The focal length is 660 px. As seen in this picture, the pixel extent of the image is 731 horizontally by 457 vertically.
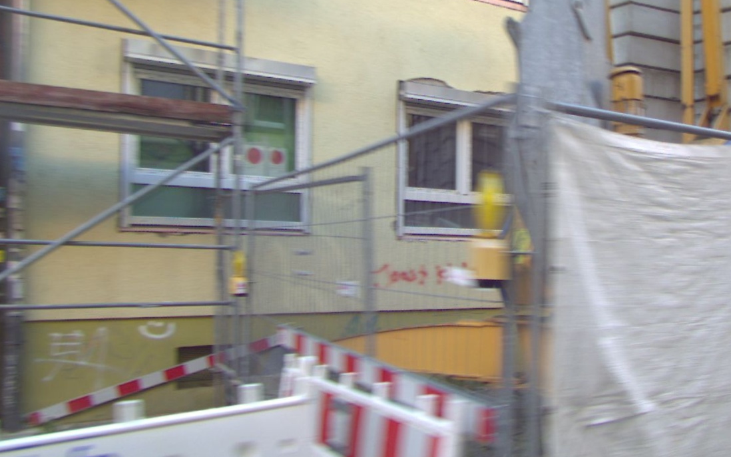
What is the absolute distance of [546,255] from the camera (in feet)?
6.32

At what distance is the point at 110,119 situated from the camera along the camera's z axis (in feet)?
18.9

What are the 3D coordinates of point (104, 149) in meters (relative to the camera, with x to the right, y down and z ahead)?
(-2.28, -0.67, 6.04)

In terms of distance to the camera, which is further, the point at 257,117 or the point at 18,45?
the point at 257,117

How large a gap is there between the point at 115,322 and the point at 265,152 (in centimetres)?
210

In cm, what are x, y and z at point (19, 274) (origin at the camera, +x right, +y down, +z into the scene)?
(-289, 38, 579)

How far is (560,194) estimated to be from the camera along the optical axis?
1985 mm

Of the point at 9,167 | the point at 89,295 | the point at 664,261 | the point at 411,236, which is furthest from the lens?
the point at 411,236

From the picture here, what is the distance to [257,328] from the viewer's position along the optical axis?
21.1ft

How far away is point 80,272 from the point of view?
19.5ft

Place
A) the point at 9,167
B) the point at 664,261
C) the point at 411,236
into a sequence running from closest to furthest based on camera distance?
the point at 664,261 < the point at 9,167 < the point at 411,236

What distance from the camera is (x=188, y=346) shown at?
251 inches

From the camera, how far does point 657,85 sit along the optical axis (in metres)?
6.29

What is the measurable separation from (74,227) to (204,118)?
1407mm

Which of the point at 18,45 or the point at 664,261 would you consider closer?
the point at 664,261

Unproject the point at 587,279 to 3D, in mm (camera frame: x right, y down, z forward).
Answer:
(728, 158, 2085)

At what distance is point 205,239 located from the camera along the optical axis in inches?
251

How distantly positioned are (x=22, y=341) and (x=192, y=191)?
1873mm

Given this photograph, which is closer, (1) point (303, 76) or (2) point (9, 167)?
(2) point (9, 167)

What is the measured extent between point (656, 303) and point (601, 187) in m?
0.45

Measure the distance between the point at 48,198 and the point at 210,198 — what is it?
1318 mm

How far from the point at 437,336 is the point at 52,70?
155 inches

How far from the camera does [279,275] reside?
262 inches
